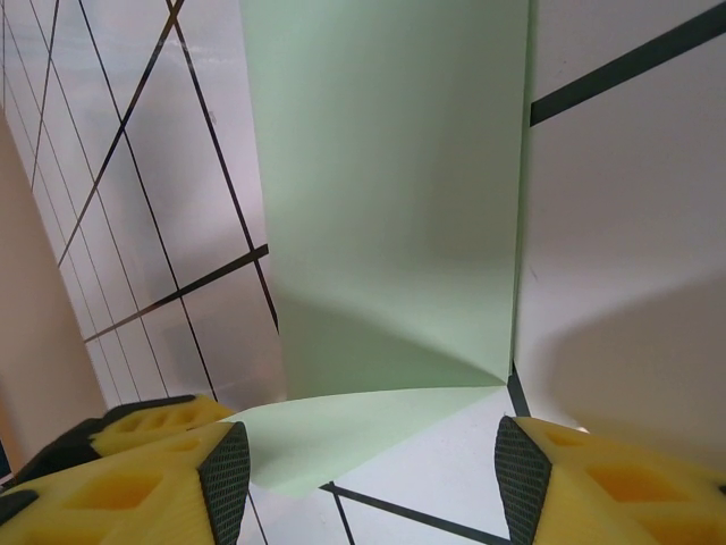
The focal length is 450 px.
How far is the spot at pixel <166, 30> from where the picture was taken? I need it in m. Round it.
0.18 metres
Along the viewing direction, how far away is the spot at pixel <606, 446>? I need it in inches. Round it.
3 inches
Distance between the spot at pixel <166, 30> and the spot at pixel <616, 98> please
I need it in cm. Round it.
18 centimetres
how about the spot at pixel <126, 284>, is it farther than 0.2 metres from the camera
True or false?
True
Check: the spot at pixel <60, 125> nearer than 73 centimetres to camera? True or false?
True
